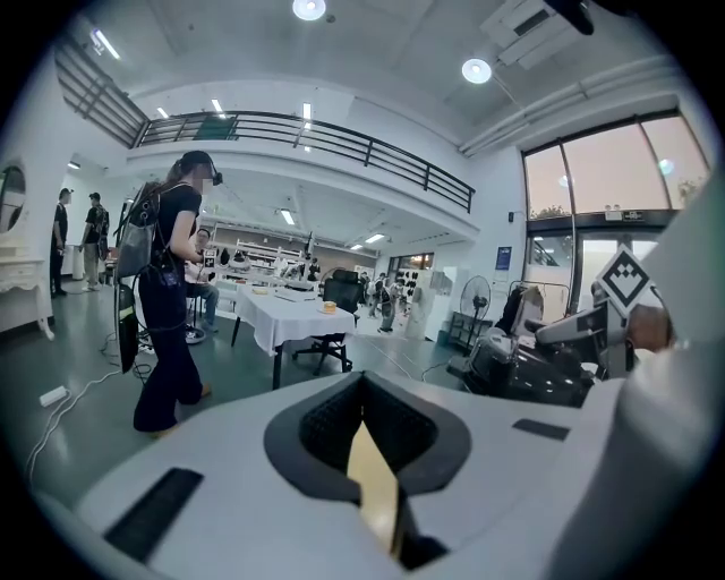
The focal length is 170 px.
Can you tell if pixel (x=317, y=317) is closer to the camera than pixel (x=278, y=196)?
Answer:
Yes.
For the log: distance between pixel (x=500, y=270) and pixel (x=317, y=317)?
Answer:
Looks like 11.1 feet.
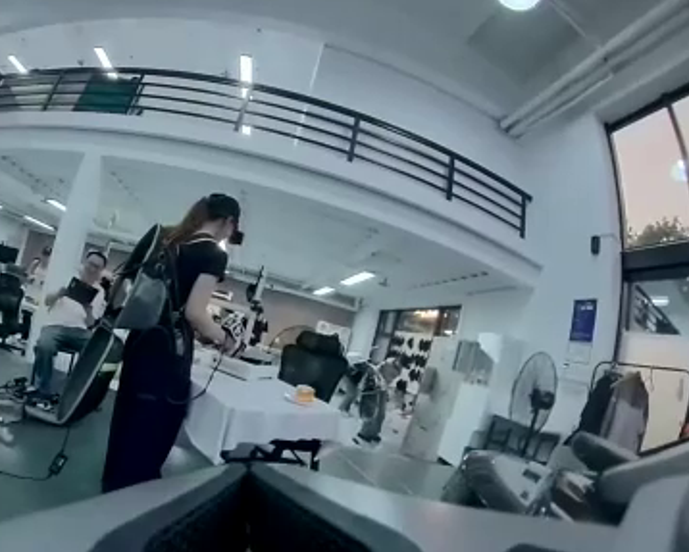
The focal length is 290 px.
Can you tell if pixel (x=24, y=372) is closer to the camera than pixel (x=79, y=426)?
Answer:
No.
For the log: distance between pixel (x=79, y=426) and pixel (x=405, y=326)?
Answer:
Looks like 18.5 feet.
